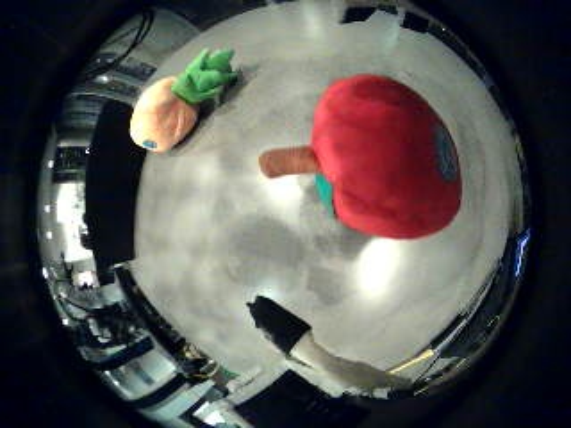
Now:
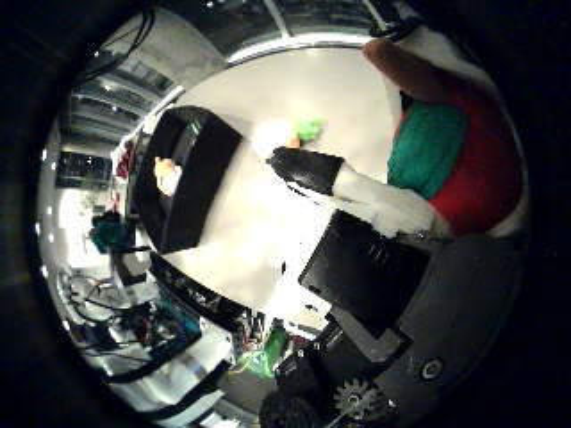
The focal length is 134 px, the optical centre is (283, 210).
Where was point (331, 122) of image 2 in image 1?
[266, 63]
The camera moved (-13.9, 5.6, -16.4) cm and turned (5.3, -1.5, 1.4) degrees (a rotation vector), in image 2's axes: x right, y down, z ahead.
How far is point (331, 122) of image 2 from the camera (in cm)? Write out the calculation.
Match in image 1: (266, 63)
Lens distortion: too large to triangulate
Depth by eye ≈ 28.2 cm
